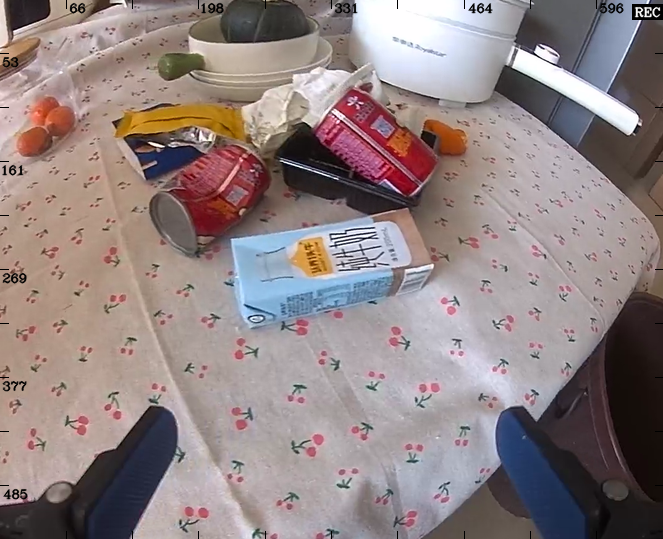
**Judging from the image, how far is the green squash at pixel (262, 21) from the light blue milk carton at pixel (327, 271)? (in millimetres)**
304

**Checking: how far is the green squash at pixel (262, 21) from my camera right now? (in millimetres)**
341

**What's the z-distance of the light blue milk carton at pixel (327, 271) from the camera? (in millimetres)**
220

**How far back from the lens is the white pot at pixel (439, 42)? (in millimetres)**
375

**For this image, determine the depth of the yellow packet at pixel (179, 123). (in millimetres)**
299

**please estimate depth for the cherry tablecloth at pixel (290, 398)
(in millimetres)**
209

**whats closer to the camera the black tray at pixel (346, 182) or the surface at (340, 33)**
black tray at pixel (346, 182)

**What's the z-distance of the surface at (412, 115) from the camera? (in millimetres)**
318

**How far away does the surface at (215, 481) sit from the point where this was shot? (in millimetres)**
173

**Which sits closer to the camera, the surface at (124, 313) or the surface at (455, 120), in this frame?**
surface at (124, 313)

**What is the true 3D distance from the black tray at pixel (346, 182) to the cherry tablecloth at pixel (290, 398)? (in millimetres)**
152

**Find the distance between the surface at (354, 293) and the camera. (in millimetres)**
229

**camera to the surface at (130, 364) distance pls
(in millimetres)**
207

